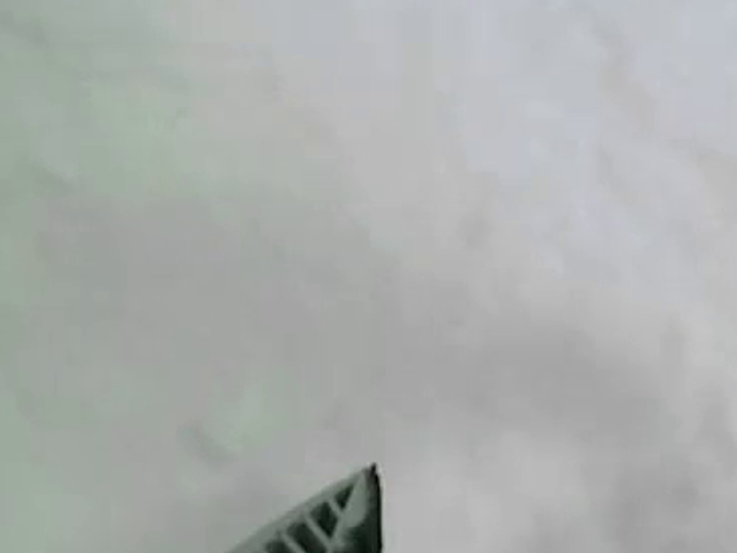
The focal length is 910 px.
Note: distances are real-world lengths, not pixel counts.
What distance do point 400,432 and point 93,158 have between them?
0.201ft

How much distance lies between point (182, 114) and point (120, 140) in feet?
0.03

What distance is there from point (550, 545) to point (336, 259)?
52mm

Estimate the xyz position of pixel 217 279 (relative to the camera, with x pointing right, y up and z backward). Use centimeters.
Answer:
(-2.2, -0.1, -13.7)

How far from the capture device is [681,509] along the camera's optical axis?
0.412ft

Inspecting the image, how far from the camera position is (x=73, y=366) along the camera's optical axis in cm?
14.2

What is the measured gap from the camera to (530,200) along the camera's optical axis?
129 mm

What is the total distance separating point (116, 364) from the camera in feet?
0.46

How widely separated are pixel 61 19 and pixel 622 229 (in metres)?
0.09

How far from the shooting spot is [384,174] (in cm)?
13.3

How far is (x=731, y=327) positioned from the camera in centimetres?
12.4

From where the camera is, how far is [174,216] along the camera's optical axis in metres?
0.14

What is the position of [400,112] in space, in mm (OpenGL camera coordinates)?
(5, 23, -132)

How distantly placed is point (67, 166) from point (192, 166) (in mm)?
19

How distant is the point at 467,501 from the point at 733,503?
3.8 centimetres

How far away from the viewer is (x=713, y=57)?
4.88 inches

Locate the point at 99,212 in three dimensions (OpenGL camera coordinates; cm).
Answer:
(-4.0, 0.9, -14.1)

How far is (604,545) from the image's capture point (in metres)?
0.13
